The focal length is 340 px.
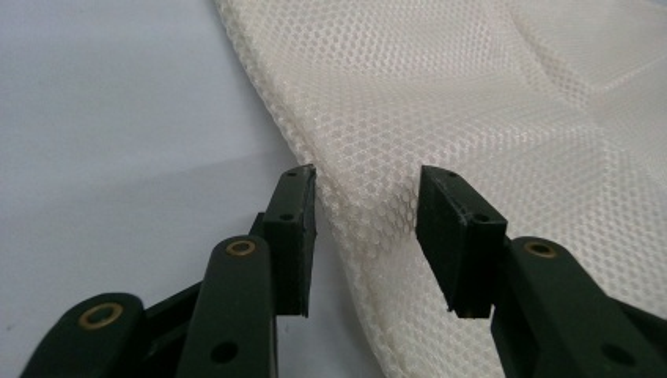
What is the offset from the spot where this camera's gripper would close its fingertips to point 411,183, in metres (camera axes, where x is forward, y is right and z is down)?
(0.007, 0.017, -0.004)

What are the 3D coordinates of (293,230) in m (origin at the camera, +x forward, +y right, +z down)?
(0.074, -0.009, 0.009)

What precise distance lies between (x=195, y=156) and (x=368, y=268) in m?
0.071

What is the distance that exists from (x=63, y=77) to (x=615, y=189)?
0.839ft

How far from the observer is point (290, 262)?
0.076m

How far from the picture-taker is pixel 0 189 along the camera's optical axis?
0.097m

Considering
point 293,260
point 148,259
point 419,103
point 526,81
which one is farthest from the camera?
point 526,81

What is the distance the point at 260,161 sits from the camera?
128mm

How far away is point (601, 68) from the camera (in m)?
0.231

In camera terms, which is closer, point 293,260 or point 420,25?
point 293,260

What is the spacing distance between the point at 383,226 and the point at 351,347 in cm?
4.3

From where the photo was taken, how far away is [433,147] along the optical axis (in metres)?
0.133

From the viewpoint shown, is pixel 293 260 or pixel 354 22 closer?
pixel 293 260

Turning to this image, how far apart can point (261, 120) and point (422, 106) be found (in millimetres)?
70

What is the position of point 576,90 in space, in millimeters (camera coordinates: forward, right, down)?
(216, 155, -63)

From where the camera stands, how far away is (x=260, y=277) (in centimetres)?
6.2

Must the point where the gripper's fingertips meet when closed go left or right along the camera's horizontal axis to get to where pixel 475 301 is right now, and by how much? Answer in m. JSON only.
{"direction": "right", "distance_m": 0.023}

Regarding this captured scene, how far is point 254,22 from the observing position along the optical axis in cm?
13.1

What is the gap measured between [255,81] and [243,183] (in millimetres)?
37

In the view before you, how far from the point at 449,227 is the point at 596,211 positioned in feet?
0.474

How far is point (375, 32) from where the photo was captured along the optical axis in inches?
6.37

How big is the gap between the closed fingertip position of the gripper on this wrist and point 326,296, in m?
0.037

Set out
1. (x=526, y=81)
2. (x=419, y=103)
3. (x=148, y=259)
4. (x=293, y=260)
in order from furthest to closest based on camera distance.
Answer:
(x=526, y=81) > (x=419, y=103) > (x=148, y=259) > (x=293, y=260)

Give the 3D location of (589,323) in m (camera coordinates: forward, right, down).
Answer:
(0.052, 0.039, 0.021)

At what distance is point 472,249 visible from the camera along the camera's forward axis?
0.244 ft

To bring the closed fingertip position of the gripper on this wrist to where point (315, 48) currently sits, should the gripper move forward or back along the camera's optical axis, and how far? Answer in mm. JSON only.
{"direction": "forward", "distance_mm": 32}

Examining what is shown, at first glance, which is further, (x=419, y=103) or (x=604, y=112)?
(x=604, y=112)
